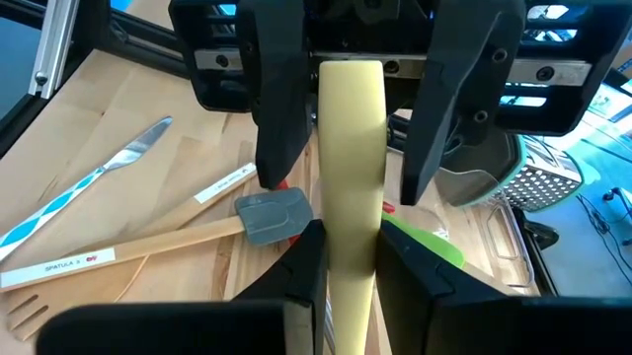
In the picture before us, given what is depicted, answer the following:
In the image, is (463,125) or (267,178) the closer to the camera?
(267,178)

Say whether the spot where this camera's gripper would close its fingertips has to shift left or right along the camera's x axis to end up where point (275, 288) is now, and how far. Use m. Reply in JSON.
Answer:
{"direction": "left", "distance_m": 0.020}

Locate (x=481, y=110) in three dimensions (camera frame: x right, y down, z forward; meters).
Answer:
(0.064, -0.027, 0.129)

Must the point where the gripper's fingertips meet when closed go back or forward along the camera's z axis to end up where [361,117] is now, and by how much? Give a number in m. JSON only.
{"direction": "back", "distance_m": 0.024}

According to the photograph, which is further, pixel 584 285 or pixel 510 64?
pixel 584 285

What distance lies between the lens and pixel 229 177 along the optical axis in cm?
38.7

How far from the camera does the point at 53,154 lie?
0.32 meters

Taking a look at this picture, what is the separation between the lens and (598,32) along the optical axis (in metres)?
0.12

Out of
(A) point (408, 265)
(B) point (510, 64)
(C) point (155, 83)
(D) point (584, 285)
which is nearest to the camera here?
(A) point (408, 265)

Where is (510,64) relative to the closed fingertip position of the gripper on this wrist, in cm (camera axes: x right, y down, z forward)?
(5.8, -6.0, 0.6)

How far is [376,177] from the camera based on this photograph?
0.09m

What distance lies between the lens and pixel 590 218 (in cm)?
260.0

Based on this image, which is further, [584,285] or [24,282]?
[584,285]

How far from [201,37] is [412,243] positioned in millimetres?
139

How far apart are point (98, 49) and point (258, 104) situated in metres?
0.41

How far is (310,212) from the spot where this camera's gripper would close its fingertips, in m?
0.28

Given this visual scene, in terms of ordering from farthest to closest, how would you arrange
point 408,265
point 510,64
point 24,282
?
point 24,282
point 510,64
point 408,265

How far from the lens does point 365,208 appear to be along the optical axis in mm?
93

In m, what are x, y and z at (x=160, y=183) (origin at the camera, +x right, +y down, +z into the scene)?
(-0.180, 0.007, 0.354)

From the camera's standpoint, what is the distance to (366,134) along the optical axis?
8.6 centimetres

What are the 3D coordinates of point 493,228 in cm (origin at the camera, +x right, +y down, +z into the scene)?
(30.4, 9.0, 56.6)

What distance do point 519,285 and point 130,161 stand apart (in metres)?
0.58

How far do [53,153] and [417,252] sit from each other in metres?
0.39

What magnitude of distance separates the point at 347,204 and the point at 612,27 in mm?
121

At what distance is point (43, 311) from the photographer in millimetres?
249

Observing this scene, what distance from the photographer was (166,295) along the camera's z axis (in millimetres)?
294

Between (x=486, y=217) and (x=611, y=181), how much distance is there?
11.972 feet
